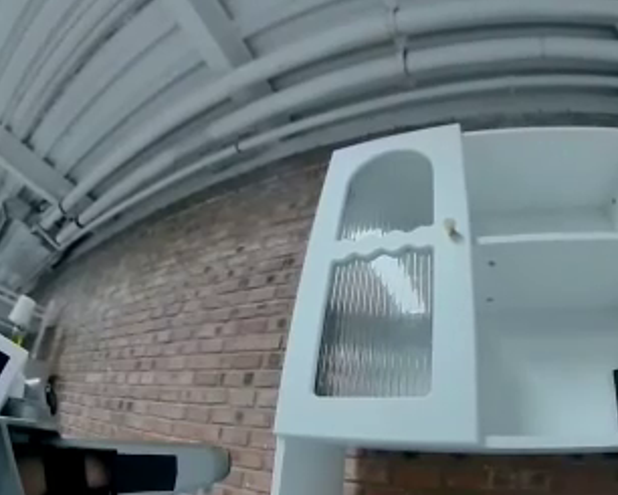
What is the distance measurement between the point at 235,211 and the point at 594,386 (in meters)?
1.47

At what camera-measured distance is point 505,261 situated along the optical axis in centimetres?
45.0

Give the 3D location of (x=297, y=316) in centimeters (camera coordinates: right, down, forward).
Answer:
(-2.1, 11.1, 50.7)

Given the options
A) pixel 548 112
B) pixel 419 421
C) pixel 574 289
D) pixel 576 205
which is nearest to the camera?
pixel 419 421

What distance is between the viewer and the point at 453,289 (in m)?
0.39

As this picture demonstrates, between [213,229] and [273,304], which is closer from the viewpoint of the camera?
[273,304]

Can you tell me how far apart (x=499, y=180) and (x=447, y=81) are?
0.67 m

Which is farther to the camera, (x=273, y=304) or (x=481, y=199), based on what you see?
(x=273, y=304)

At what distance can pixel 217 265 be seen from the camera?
1285mm

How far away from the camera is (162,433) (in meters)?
0.92

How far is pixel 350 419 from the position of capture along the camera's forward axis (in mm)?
353

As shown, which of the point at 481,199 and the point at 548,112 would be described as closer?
the point at 481,199

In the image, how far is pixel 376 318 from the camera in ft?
1.44

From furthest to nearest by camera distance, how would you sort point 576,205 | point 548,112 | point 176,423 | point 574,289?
point 548,112 > point 176,423 > point 576,205 > point 574,289

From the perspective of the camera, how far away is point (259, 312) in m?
1.01

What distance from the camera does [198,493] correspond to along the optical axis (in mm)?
717

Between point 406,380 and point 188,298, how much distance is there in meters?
1.09

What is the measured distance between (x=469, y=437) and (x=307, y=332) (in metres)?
0.29

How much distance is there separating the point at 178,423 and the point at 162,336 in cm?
39.4

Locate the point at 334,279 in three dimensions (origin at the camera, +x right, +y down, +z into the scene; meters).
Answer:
(0.041, 0.053, 0.525)

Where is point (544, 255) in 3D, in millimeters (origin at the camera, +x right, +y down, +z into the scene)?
(375, -12, 413)

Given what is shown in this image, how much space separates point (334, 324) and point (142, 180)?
1.72 m

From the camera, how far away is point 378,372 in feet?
1.26
